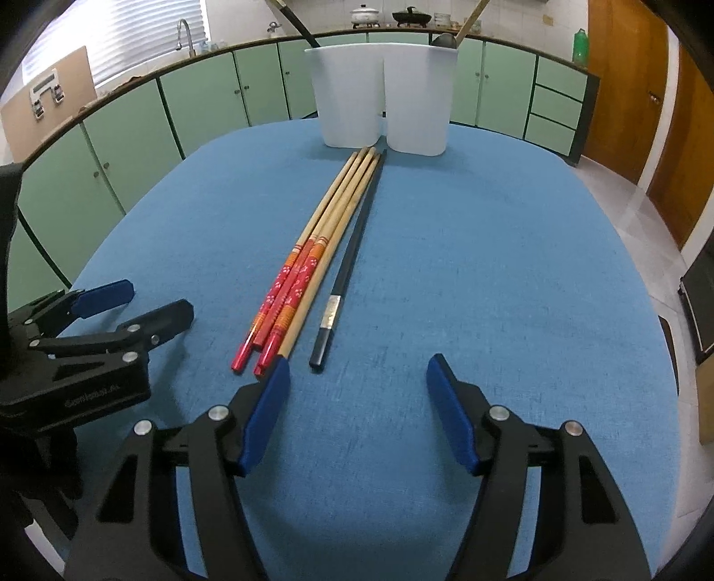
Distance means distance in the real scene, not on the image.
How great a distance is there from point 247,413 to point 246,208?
18.8cm

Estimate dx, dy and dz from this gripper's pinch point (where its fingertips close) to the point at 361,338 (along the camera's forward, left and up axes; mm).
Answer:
(4, -1, 14)

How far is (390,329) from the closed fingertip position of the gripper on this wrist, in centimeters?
2.5

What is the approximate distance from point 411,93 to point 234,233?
0.672ft

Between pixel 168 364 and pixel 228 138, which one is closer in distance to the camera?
pixel 168 364

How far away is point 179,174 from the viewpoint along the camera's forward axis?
29.5cm

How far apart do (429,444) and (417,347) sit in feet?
0.15

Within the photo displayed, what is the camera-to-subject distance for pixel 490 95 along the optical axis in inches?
52.92

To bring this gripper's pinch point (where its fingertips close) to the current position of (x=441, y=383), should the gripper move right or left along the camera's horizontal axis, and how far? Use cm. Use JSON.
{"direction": "right", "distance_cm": 3.1}

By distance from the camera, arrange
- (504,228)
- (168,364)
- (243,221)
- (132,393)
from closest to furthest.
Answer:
(132,393), (168,364), (504,228), (243,221)

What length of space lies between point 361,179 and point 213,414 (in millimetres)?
207

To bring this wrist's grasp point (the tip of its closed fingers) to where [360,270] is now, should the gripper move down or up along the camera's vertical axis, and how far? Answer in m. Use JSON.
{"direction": "up", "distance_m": 0.050}

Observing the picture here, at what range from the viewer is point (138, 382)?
0.252 feet

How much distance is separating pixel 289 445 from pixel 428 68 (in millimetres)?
292

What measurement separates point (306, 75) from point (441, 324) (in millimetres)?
2319

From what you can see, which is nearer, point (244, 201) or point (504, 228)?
point (504, 228)

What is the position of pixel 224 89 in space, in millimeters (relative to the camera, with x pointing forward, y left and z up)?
(1081, 750, 1134)

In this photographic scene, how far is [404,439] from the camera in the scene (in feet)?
0.34

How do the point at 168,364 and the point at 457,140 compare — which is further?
the point at 457,140

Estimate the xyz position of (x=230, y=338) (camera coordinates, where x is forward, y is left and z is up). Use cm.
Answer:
(13.7, 7.0, -2.5)

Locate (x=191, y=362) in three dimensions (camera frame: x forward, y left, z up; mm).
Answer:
(128, 92, -39)

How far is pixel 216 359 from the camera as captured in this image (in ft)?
0.42

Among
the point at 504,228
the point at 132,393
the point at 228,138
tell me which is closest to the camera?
the point at 132,393

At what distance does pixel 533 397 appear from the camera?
10.6 cm

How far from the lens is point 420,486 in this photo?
0.09 meters

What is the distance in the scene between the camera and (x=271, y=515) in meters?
0.08

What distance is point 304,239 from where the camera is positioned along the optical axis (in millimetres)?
174
